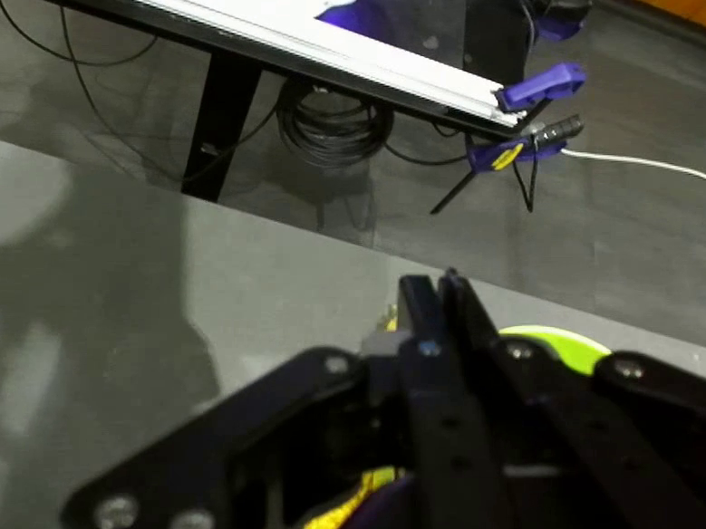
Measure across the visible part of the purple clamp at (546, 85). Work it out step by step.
Actual size ≈ 8.1 cm
Edge pixels: (498, 102), (584, 73)
Size in the image = √((584 − 498)² + (102 − 73)²) = 91 px
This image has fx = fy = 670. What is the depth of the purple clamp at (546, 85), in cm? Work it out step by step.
Distance = focal length × actual size ÷ size in the image = 670 × 8.1 ÷ 91 = 59.6 cm
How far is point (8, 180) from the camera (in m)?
0.42
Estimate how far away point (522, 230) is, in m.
1.70
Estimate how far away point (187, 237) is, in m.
0.44
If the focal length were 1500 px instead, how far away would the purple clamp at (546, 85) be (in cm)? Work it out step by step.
Distance = focal length × actual size ÷ size in the image = 1500 × 8.1 ÷ 91 = 133.5 cm
